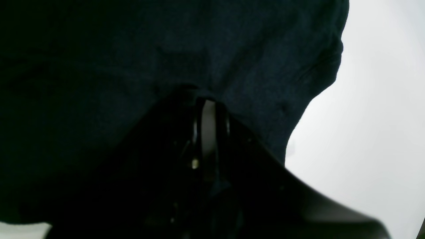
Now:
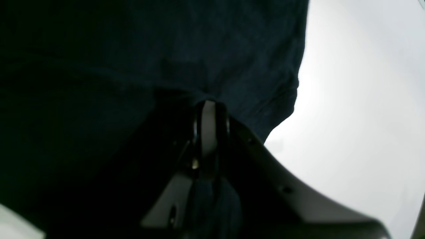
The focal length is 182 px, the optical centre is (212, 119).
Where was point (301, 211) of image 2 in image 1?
on the gripper
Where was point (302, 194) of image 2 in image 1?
on the gripper
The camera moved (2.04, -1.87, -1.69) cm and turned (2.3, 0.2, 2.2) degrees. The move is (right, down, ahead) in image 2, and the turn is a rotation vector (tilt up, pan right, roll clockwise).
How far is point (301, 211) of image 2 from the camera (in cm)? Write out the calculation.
Match in image 1: it moves with the camera, so can't triangulate
Depth ≈ 4.8 cm
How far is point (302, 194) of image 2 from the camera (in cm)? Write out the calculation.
Match in image 1: it moves with the camera, so can't triangulate
Depth ≈ 5.4 cm
